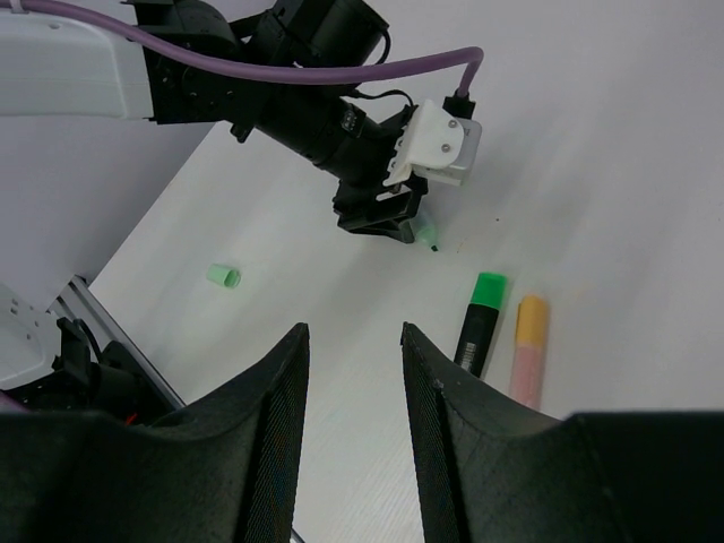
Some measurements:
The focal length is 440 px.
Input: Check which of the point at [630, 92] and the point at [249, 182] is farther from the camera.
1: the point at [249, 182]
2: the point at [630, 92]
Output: 1
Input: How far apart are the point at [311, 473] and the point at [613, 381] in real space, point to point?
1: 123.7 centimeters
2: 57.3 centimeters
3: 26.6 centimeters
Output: 3
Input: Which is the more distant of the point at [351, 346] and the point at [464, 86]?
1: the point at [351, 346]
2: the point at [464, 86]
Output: 1
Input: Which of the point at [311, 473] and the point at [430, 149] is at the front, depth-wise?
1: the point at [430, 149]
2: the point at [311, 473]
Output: 1
